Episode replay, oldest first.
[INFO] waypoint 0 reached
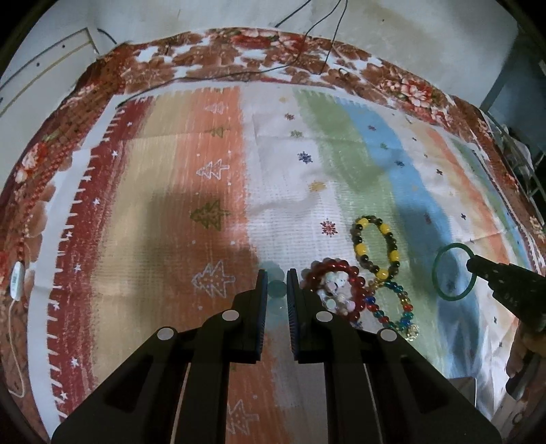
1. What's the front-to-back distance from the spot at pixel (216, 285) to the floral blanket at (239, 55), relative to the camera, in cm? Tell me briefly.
Around 27.3 centimeters, I think.
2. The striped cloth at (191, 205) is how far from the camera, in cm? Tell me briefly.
Approximately 22.0 centimeters.
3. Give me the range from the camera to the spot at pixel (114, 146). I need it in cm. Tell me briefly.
Looks like 24.7 centimeters.
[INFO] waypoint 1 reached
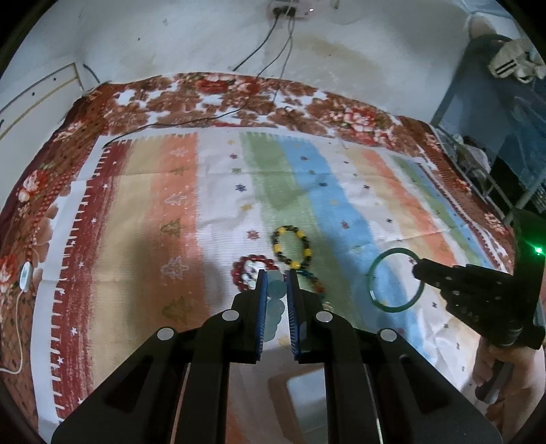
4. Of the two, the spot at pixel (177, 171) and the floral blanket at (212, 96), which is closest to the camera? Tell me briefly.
That would be the spot at pixel (177, 171).
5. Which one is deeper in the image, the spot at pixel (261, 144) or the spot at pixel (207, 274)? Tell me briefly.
Looks like the spot at pixel (261, 144).
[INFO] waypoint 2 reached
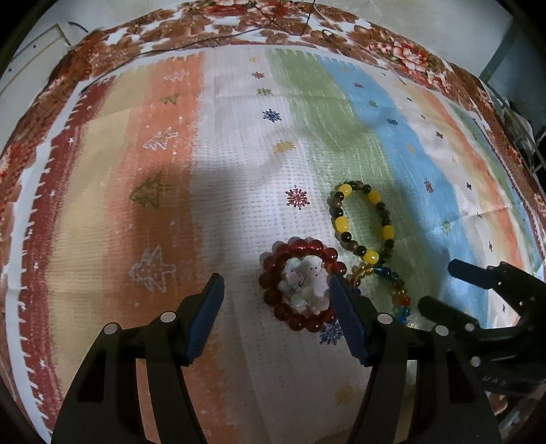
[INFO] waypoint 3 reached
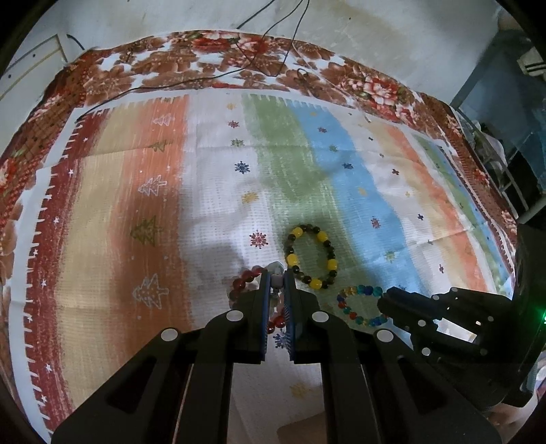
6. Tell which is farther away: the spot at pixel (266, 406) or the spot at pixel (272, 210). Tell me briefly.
The spot at pixel (272, 210) sits farther back.
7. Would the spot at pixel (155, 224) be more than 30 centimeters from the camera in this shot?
no
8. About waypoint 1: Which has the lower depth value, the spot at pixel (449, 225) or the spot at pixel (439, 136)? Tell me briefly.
The nearer one is the spot at pixel (449, 225).
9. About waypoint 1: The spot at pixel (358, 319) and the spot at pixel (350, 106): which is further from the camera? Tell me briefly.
The spot at pixel (350, 106), by depth.
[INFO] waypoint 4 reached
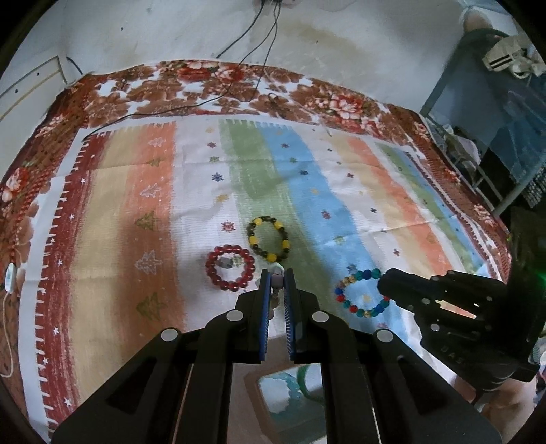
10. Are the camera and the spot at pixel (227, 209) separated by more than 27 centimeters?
yes
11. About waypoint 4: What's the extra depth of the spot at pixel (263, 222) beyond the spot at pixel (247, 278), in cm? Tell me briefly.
6.8 centimeters behind.
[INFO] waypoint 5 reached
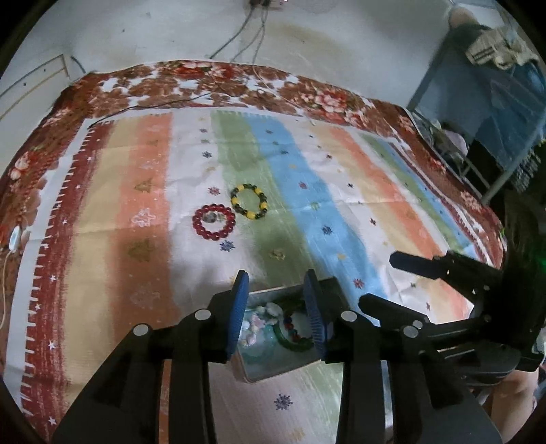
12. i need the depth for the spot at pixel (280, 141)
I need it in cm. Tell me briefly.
Around 54.8 centimeters.
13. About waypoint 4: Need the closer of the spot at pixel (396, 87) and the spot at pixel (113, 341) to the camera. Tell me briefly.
The spot at pixel (113, 341) is closest.
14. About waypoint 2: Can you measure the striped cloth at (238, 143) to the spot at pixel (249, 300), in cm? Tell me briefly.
They're about 14.8 centimeters apart.
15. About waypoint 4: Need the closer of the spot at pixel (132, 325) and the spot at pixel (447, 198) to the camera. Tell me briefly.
Closer: the spot at pixel (132, 325)
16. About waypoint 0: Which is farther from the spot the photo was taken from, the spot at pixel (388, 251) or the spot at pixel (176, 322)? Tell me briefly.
The spot at pixel (388, 251) is further.
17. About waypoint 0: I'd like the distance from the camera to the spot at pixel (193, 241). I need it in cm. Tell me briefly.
Close to 20.0 centimeters.
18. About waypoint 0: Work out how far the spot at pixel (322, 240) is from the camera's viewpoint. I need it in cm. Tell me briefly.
22.8 centimeters from the camera.
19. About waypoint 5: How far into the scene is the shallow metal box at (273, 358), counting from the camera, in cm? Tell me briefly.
The shallow metal box at (273, 358) sits about 22.5 centimeters away.
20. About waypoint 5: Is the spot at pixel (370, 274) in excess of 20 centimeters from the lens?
yes
